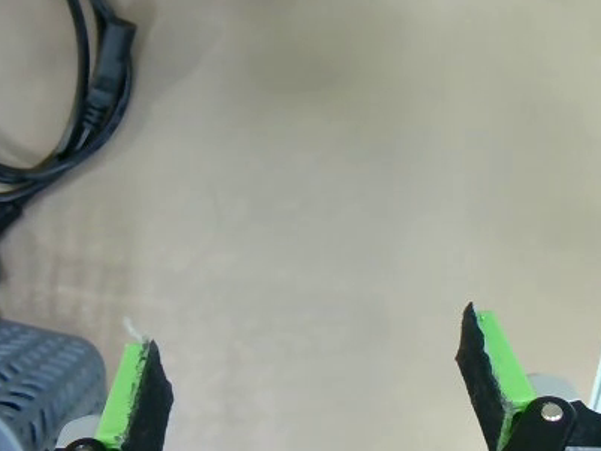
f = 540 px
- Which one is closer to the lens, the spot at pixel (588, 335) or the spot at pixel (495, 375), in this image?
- the spot at pixel (495, 375)
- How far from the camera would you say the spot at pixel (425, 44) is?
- 11.3 in
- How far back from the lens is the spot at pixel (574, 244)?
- 11.8 in
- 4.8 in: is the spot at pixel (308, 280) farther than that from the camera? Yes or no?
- yes
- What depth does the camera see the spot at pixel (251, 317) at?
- 12.0 in
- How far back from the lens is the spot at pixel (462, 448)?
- 12.4 in
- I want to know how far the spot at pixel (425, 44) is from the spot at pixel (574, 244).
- 5.9 in
